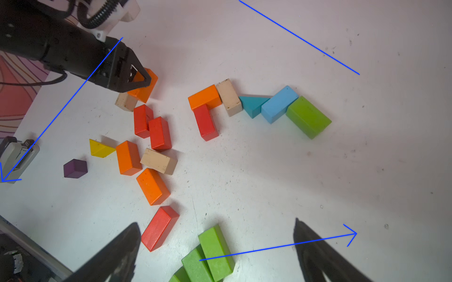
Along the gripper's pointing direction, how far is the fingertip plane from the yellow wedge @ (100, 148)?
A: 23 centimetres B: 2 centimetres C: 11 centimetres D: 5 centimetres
A
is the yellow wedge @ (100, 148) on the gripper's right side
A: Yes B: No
B
